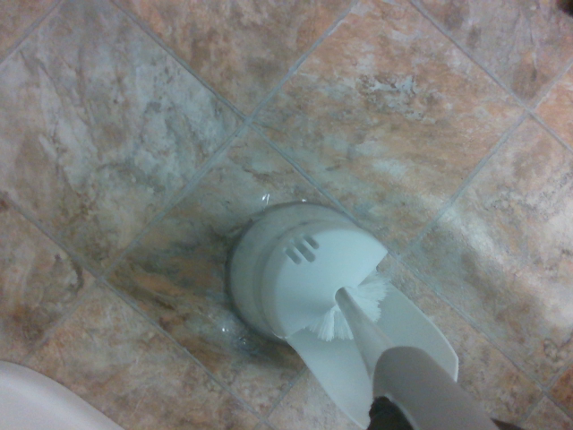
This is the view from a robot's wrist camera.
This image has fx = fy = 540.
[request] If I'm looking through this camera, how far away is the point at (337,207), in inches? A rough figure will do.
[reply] 21in.
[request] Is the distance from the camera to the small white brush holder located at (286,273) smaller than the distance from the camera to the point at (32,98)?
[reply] Yes.
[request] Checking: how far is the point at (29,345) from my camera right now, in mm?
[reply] 491mm.
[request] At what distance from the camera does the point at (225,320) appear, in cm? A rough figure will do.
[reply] 51cm.
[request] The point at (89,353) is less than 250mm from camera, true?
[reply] No.
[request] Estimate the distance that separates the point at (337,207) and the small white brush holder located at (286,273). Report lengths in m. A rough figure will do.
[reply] 0.19m.
